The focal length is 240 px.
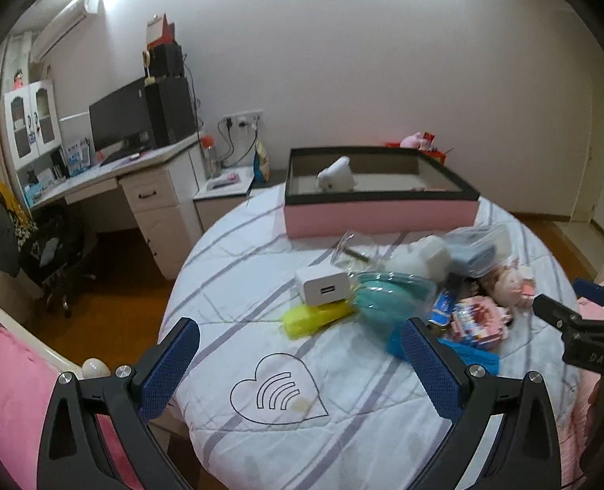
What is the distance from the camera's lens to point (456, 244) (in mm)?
205

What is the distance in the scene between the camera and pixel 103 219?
5.493 feet

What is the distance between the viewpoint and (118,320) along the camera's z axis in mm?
1027

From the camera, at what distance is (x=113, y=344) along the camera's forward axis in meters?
0.90

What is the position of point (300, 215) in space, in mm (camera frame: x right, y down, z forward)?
(-1, -36, 287)

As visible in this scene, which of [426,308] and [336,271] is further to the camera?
[336,271]

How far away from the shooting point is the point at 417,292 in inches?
6.51

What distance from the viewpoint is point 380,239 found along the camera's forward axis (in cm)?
28.9

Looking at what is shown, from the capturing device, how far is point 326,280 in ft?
0.64

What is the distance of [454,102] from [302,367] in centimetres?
170.5

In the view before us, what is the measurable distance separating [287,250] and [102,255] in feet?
6.92

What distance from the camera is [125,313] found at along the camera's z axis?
3.524 ft

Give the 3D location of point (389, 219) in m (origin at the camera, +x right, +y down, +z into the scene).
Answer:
(0.110, -0.032, 0.291)

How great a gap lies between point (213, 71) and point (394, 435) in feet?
5.17

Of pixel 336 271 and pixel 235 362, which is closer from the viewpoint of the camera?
pixel 235 362

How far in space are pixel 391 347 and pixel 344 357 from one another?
0.04 metres

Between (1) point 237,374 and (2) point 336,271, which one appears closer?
(1) point 237,374

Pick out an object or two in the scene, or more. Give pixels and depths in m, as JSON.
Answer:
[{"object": "white charger block", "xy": [322, 291], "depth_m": 0.196}, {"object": "round table", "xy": [343, 423], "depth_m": 0.125}, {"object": "shallow pink box", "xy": [380, 217], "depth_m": 0.289}]
